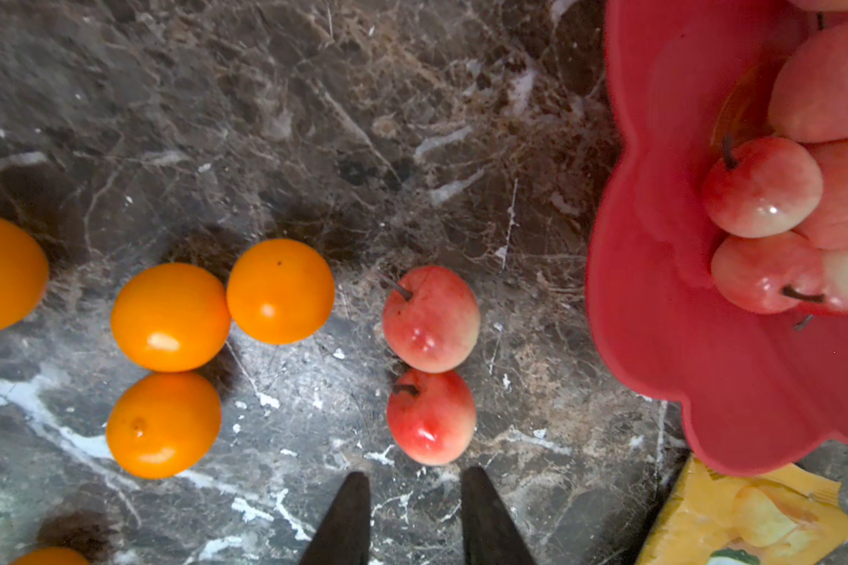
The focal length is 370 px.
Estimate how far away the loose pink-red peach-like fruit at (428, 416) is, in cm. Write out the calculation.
Actual span: about 3.4 cm
Opposite edges: (386, 415), (476, 419)
Span in the image = sqrt((476 - 386)^2 + (419 - 415)^2) = 90 px
Distance from the camera = focal length * actual span / span in the image = 370 * 3.4 / 90 = 14.0 cm
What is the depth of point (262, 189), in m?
0.130
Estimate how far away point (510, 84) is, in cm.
13.8
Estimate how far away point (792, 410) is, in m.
0.160
